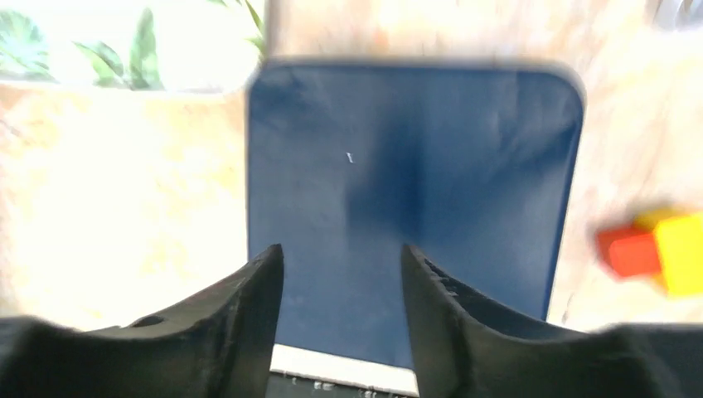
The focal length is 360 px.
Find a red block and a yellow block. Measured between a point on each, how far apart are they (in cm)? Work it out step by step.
Red block: pixel (626, 242), depth ≈ 21.8 cm
Yellow block: pixel (675, 225), depth ≈ 21.0 cm
Gap in the image plane ≈ 2.5 cm
Depth gap = 21.8 − 21.0 = 0.8 cm
Total distance = √(gap in the image plane² + depth gap²) = √(2.5² + 0.8²) = 2.6 cm
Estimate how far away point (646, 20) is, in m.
0.214
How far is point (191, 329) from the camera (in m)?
0.066
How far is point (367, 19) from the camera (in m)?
0.249
